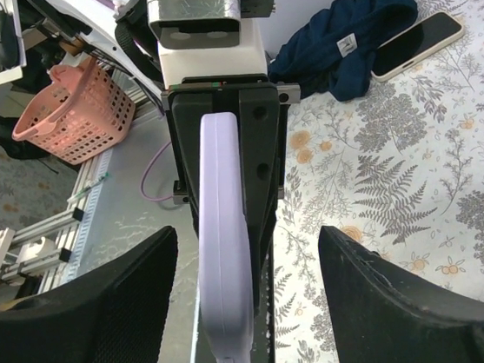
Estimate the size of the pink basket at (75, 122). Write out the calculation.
Real size ≈ 25.8 cm
Edge pixels: (54, 155), (106, 75)
Size in pixels = √((106 − 54)² + (155 − 75)²) = 95 px
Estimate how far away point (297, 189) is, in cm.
60.3
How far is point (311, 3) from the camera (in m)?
0.757
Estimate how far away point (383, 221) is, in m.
0.499
